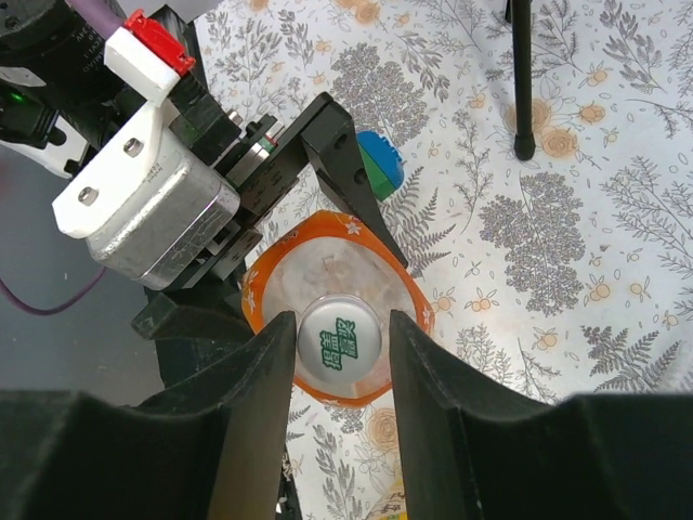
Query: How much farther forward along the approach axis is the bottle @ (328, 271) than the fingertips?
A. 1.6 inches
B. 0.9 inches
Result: A
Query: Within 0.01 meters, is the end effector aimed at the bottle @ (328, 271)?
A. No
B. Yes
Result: A
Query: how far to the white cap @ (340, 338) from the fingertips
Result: 0.3 inches.
